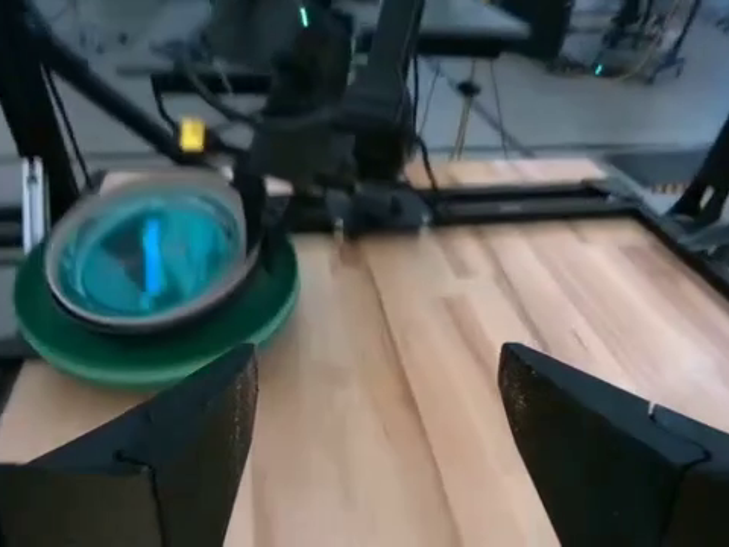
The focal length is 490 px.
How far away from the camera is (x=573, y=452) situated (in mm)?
82

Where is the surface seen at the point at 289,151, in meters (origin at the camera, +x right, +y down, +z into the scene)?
(-0.056, -0.090, 0.358)

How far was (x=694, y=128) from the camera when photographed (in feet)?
10.969

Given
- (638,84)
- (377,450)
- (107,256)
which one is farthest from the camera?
(638,84)

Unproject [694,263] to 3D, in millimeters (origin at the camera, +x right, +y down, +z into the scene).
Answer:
(393, -12, 602)

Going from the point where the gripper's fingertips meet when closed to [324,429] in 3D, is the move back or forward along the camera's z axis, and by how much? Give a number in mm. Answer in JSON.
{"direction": "forward", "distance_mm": 280}

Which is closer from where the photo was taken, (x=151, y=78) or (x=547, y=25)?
(x=151, y=78)

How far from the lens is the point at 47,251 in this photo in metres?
0.411

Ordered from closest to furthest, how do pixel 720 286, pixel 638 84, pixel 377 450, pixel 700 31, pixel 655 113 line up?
pixel 377 450 → pixel 720 286 → pixel 655 113 → pixel 638 84 → pixel 700 31

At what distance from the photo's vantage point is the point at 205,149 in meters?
0.375

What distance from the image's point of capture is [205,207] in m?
0.451

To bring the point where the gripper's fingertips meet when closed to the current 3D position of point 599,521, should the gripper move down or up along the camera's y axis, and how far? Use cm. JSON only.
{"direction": "down", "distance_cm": 1.9}

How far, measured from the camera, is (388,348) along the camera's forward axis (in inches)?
18.27

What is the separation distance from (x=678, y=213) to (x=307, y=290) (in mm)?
2332

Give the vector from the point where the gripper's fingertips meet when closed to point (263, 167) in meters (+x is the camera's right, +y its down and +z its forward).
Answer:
(-0.082, -0.099, 0.260)

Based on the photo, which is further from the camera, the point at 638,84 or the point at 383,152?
the point at 638,84

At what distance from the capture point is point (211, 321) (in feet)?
1.318

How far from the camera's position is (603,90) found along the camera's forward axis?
3877 mm

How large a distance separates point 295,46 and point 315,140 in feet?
0.219

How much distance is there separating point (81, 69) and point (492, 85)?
375.5cm

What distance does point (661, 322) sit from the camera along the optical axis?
0.525 m

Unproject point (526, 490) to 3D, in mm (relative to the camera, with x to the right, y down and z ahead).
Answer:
(118, 159, 363)

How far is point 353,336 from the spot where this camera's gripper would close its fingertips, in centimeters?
36.6

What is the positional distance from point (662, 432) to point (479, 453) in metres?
0.342

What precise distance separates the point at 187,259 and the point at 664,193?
276.4 centimetres

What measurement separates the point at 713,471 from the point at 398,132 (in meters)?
0.515
